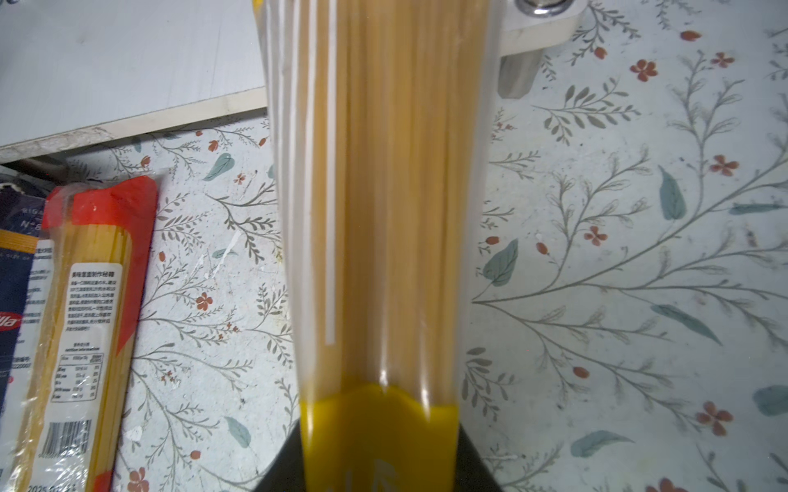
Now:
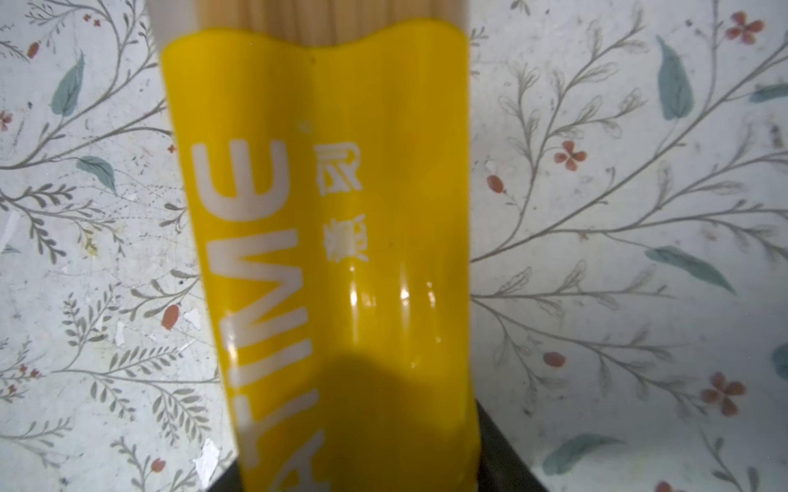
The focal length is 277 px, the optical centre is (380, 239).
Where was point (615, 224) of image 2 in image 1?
[628, 284]
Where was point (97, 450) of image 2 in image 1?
[266, 384]
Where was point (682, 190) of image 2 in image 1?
[678, 267]
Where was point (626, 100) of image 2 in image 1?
[636, 204]
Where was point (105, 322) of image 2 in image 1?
[281, 303]
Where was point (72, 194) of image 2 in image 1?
[272, 224]
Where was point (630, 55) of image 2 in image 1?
[639, 176]
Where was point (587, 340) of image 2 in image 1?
[606, 362]
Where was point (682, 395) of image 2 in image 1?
[680, 414]
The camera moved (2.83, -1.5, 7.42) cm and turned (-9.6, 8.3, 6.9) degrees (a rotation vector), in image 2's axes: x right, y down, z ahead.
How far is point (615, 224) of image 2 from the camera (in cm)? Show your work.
Match in image 1: (628, 284)
Lens distortion: small
Corrected for the turn = (628, 284) rotated by (9.6, -8.3, -6.9) degrees = (563, 210)
Disparity in x = 563 - 615 = -52 px
Pixels from centre = 563 - 380 = 183 px
Depth = (focal length * move right - pixels from centre * move ahead) / disparity = (277 * 2.83 - 183 * 7.42) / (-52) = (783.91 - 1357.86) / (-52) = -573.95 / (-52) = 11.0 cm
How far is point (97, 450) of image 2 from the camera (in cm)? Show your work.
Match in image 1: (266, 384)
Lens distortion: small, but non-square pixels can throw off triangulation
Estimated depth ~ 12.4 cm
